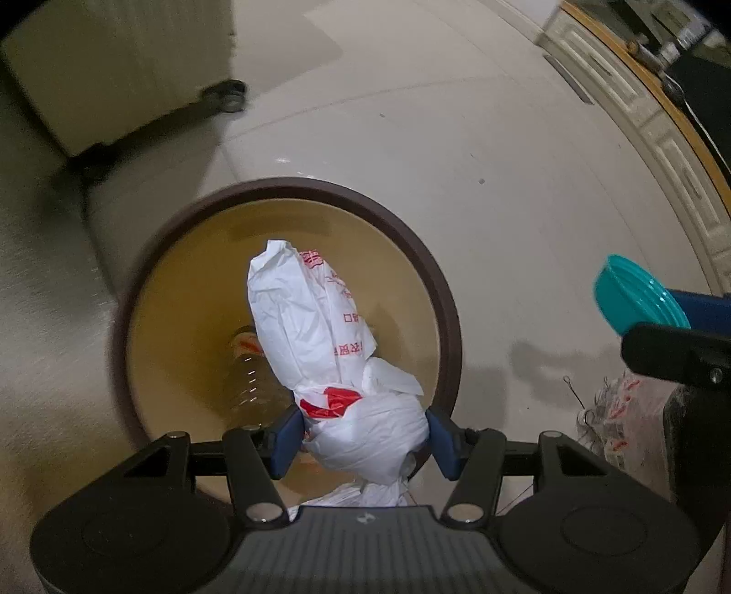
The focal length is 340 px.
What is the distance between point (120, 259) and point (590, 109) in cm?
128.0

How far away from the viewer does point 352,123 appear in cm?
54.2

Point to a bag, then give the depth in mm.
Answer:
(320, 347), 125 mm

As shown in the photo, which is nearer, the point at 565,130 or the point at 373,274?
the point at 373,274

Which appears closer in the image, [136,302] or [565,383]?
[136,302]

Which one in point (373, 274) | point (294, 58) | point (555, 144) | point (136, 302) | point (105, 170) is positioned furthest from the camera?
point (555, 144)

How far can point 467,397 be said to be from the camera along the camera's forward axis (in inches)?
18.83

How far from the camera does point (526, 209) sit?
0.566 meters

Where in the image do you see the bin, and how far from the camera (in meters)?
(450, 320), 0.227 meters

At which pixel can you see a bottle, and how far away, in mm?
(249, 379), 319 mm

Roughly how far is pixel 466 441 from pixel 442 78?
82.5 centimetres

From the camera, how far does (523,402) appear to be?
49.0 centimetres

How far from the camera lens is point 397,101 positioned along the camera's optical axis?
22.50 inches

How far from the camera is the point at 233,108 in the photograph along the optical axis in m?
0.497

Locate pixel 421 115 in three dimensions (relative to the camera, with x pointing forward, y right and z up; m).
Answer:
(0.573, 0.114, 0.436)

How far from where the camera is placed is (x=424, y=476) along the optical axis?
0.440 meters

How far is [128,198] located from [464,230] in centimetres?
57.6

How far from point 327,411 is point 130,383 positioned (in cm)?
15.3

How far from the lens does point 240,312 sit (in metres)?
0.330

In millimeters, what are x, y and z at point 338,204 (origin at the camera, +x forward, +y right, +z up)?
(234, -19, 93)
